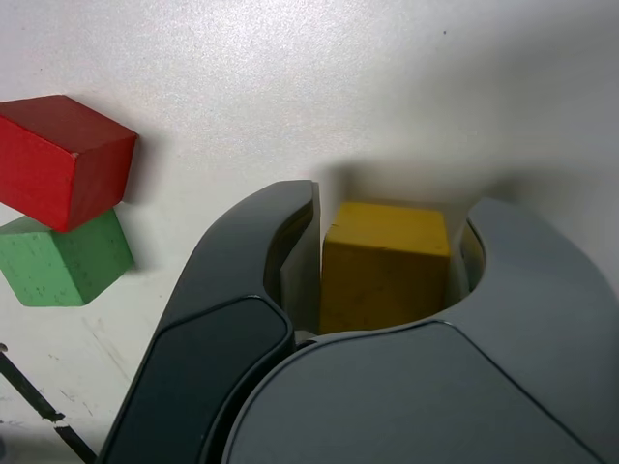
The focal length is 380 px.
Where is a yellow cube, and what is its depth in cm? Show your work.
Position in the image: (386, 266)
Opposite edges: (323, 267), (449, 267)
Size in pixels = 449 - 323 = 126 px
Real size ≈ 3.8 cm
Distance = focal length × real size / size in pixels = 380 × 3.8 / 126 = 11.5 cm
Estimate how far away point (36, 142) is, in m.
0.147
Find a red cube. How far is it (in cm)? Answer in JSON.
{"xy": [63, 160], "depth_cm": 14.8}
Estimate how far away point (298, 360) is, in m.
0.061
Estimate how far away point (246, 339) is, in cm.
6.8
